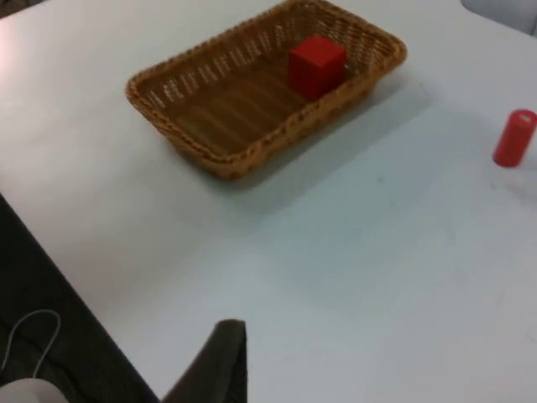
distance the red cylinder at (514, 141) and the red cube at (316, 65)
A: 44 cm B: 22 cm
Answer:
B
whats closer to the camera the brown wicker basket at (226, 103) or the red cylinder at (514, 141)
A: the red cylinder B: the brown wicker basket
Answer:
A
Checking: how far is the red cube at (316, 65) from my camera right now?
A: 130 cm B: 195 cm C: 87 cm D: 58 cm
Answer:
D
